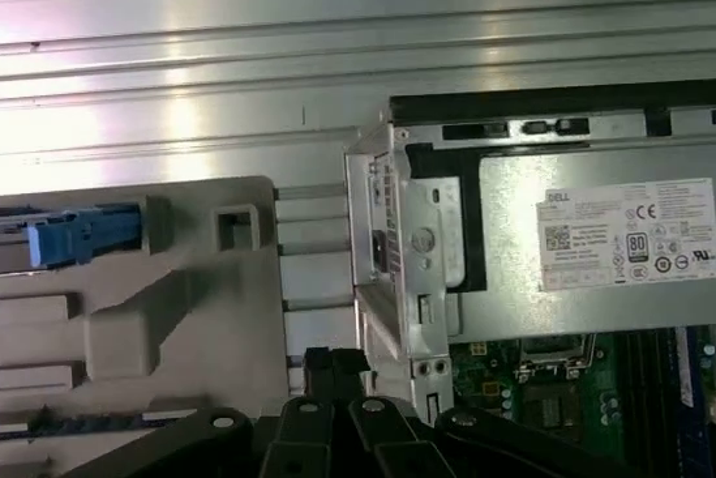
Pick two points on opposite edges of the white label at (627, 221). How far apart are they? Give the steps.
Real span ~ 4.2 cm
Edges: (625, 184), (632, 285)
Apparent span = sqrt((632 - 625)**2 + (285 - 184)**2) = 101 px
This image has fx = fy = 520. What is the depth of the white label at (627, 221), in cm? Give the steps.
Distance = focal length * real span / apparent span = 520 * 4.2 / 101 = 21.6 cm
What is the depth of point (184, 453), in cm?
9.7
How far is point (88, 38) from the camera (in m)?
0.376
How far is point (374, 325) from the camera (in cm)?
27.6
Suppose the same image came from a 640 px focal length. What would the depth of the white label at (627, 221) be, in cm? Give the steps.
Distance = focal length * real span / apparent span = 640 * 4.2 / 101 = 26.6 cm
